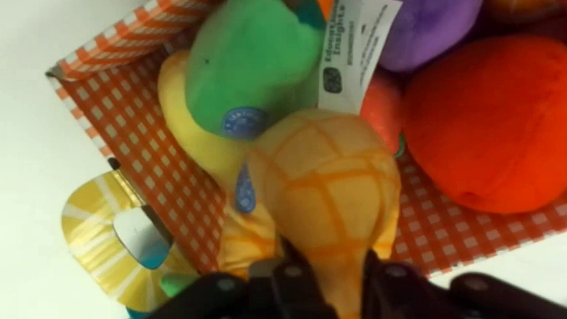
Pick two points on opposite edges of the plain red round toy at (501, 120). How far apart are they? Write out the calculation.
Actual span ≈ 7.5 cm
Endpoints: (498, 38), (505, 213)
Apparent span = √((505 - 498)² + (213 - 38)²) = 175 px
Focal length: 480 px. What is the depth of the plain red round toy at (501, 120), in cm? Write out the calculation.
Distance from the camera = focal length · actual span / apparent span = 480 · 7.5 / 175 = 20.6 cm
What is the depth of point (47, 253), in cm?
38.6
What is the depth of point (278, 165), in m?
0.156
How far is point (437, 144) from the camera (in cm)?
21.2
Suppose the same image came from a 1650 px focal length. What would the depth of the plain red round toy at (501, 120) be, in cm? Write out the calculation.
Distance from the camera = focal length · actual span / apparent span = 1650 · 7.5 / 175 = 70.7 cm
